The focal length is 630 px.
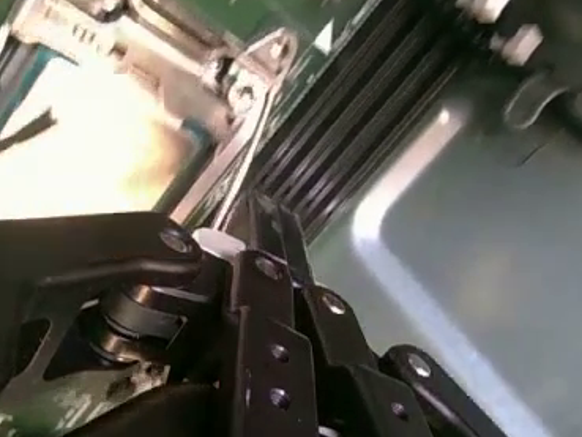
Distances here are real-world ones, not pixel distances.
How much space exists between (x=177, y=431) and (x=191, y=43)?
3.58 inches

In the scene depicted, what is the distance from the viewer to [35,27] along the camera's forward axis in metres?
0.12

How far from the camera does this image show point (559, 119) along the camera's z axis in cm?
17.9

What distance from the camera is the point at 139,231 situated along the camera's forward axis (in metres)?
0.11

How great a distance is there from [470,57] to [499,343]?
0.08m

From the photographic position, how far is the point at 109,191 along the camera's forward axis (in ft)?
0.49

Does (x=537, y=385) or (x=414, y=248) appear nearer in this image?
(x=537, y=385)

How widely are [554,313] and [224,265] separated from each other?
92 mm

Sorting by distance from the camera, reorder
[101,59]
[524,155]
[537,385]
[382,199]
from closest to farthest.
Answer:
[101,59]
[537,385]
[524,155]
[382,199]

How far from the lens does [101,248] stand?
9.6 centimetres

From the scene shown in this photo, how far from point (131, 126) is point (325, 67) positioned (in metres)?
0.06

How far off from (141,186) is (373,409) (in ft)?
0.29

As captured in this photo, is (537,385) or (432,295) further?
(432,295)

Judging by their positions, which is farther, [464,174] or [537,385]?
[464,174]

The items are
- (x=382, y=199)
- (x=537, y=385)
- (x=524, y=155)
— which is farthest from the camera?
(x=382, y=199)

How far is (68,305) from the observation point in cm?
8.9

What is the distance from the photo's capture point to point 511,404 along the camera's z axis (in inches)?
6.33

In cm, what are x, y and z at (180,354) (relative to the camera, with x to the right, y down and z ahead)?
(-2.0, 2.4, 11.0)

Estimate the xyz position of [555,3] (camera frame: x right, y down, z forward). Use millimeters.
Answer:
(74, -60, 185)

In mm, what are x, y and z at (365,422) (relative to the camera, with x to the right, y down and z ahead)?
(10, 28, 86)

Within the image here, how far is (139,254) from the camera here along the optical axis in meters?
0.10

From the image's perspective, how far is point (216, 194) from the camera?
0.17 m

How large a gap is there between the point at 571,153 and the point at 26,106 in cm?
13.8
